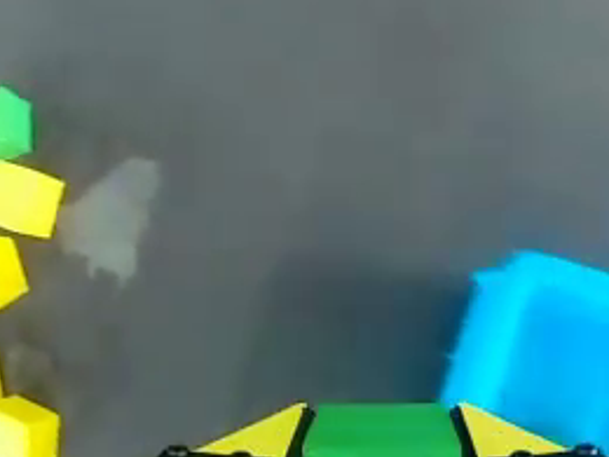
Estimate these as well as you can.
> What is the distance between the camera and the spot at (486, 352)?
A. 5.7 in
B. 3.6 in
A
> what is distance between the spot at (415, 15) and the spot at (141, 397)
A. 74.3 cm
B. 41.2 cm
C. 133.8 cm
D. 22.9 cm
D
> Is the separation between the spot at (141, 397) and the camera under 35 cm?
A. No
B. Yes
B
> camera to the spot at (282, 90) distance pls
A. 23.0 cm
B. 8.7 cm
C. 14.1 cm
A
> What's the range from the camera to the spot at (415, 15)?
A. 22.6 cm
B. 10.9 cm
A
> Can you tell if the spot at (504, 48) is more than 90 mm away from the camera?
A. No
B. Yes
B
